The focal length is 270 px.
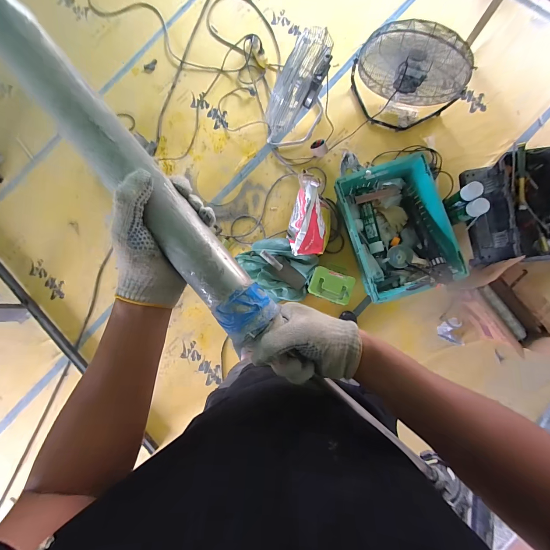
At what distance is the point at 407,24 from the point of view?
108.2cm

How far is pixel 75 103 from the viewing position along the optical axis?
0.28 m

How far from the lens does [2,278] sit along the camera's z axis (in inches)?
61.82

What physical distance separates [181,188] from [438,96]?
1558 mm

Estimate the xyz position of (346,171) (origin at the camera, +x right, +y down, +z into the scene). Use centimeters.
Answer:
(38.3, -55.4, 146.8)

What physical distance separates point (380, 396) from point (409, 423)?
0.04 m

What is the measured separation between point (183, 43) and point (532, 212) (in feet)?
6.49

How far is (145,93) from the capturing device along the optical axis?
1.55 metres

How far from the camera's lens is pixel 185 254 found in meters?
0.29

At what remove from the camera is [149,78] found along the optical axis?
5.089 ft

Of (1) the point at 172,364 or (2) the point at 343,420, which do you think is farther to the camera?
(1) the point at 172,364

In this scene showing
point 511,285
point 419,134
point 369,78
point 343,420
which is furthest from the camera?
point 419,134

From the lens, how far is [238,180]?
1.50 metres

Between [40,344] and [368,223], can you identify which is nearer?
[368,223]

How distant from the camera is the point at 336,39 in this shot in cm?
160.8

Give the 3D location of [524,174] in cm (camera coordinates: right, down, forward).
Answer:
(107.9, -43.5, 118.8)

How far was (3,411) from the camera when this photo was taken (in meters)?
1.59

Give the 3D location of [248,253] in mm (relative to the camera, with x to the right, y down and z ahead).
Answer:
(-126, -100, 1288)

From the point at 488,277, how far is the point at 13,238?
2.40 m

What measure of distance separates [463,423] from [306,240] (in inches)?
32.05

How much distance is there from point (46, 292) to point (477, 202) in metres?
2.20

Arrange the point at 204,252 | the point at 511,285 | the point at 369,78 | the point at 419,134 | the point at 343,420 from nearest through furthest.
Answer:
the point at 204,252
the point at 343,420
the point at 511,285
the point at 369,78
the point at 419,134

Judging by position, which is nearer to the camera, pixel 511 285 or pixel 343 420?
pixel 343 420
